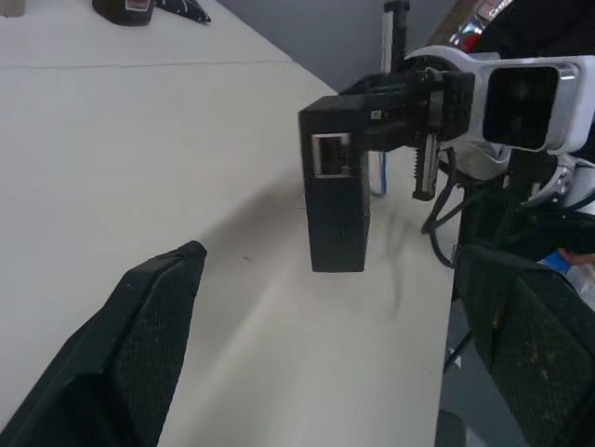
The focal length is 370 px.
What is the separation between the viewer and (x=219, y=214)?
261 mm

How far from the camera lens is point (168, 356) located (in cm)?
7.6

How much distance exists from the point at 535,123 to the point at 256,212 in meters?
0.188

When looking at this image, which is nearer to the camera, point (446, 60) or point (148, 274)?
point (148, 274)

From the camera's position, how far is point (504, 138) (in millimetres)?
186

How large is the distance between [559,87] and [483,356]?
0.460 feet

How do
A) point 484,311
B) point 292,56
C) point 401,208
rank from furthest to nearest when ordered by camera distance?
point 292,56 → point 401,208 → point 484,311

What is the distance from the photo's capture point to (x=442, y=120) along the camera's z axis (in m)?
0.183

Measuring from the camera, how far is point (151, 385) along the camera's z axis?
0.067m

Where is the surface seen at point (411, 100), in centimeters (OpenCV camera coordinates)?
(5.4, -5.9, 17.3)

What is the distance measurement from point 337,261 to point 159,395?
0.108 meters

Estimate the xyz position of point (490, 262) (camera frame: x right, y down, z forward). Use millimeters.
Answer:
(44, 8, 83)

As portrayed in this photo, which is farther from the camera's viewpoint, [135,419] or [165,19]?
[165,19]

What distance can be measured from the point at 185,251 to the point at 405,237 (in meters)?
0.311

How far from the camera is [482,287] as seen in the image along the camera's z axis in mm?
85

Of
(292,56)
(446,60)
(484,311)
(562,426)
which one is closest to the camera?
(562,426)

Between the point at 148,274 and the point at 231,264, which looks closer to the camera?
the point at 148,274

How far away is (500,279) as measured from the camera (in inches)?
3.04

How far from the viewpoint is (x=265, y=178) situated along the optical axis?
12.85 inches

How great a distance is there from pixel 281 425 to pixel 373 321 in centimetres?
11.3

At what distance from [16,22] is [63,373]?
0.363 metres

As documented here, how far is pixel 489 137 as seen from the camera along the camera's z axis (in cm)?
19.2

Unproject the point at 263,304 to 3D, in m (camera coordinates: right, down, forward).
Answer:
(-0.021, 0.049, 0.225)
